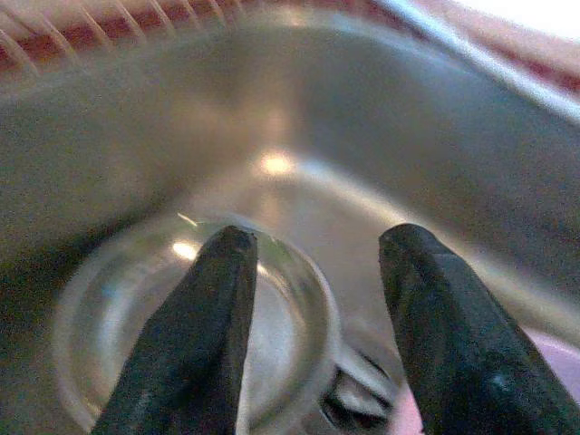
Operator: The spot at [484, 249]: how much farther than the spot at [506, 67]? Round it.
Robot: 2 inches
Operator: Tell me the distance from the viewpoint to the spot at [277, 178]. Round it.
Robot: 12 inches
Operator: Please determine how far apart the spot at [291, 355] and the spot at [506, 67] are. Round it.
Robot: 8 inches
Operator: Guess how far the spot at [201, 76] is from the lens. Round it.
Robot: 9 inches
Operator: Which one is deeper in the image, the spot at [476, 126] or the spot at [212, 253]?
Robot: The spot at [476, 126]
Operator: What's the distance to the spot at [291, 355] from the camera position? Round it.
Robot: 9 inches
Operator: Tell me the distance between the spot at [277, 178] and the spot at [484, 249]. Round it.
Robot: 7 inches
